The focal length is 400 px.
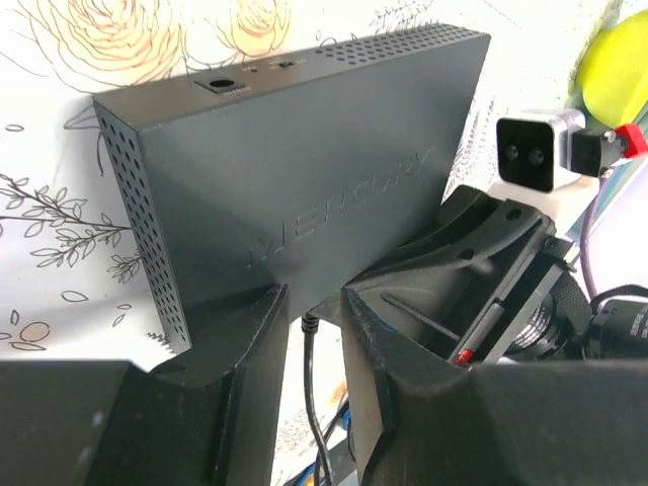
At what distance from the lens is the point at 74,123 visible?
9.5cm

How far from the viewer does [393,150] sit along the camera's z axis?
0.158 m

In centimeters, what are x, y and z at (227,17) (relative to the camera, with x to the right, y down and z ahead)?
(-2.5, -6.4, 10.9)

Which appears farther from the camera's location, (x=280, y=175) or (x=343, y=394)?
(x=343, y=394)

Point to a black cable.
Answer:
(312, 404)

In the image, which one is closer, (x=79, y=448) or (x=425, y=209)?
(x=79, y=448)

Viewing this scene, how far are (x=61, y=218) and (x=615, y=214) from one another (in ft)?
2.511

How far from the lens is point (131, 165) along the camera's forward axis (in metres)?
0.093

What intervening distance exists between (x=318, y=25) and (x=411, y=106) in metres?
0.045

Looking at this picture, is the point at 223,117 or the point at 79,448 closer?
the point at 79,448

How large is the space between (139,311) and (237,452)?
9.1 centimetres

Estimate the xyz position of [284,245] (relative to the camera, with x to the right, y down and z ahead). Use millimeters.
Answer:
(-11, 0, 138)

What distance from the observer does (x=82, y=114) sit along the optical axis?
0.096 m

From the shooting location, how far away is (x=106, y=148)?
101 mm

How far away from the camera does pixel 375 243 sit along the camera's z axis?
0.192 metres

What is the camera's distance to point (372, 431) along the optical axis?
0.066m

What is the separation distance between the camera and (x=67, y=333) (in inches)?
4.83

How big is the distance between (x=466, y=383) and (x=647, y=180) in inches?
30.25
